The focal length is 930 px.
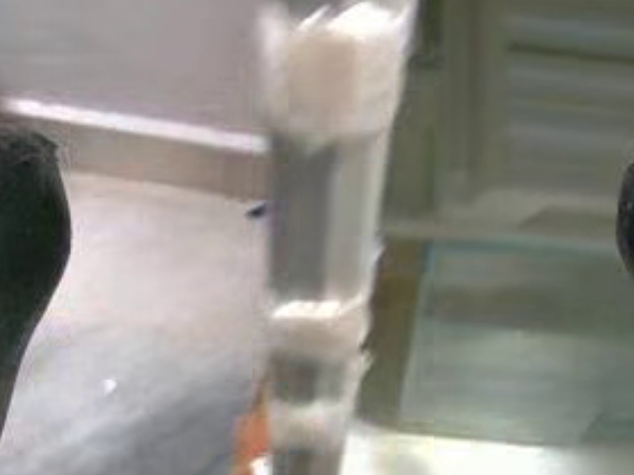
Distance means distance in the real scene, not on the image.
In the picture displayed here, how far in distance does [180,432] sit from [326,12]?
2.267 ft

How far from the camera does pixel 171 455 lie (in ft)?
2.723

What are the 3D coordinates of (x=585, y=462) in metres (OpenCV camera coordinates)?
(0.159, 0.132, 0.574)

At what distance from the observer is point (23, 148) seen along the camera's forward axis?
9.0cm

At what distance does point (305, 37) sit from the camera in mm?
198

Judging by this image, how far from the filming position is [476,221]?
39.5 cm

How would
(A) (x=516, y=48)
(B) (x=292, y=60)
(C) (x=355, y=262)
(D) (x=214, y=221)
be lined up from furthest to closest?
(D) (x=214, y=221) → (A) (x=516, y=48) → (C) (x=355, y=262) → (B) (x=292, y=60)

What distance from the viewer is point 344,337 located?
1.032 ft

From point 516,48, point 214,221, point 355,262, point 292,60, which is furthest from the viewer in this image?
point 214,221

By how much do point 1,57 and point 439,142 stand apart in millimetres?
609

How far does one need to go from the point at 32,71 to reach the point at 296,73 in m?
0.748

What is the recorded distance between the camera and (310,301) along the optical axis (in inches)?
11.44

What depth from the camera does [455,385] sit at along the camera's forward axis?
52.5cm

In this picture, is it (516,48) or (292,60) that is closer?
(292,60)

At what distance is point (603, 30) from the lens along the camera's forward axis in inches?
17.26

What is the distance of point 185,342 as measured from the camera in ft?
2.895

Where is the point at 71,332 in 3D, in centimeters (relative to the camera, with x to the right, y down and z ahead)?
(-23.1, 8.8, 88.2)

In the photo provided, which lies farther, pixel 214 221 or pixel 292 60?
pixel 214 221

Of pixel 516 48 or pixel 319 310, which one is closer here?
pixel 319 310

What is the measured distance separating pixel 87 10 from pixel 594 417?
548mm

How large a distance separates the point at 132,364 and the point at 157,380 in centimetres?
2.9

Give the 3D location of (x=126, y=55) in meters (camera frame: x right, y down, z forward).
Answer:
(-0.180, -0.171, 0.857)

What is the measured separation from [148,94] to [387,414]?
45.8 centimetres
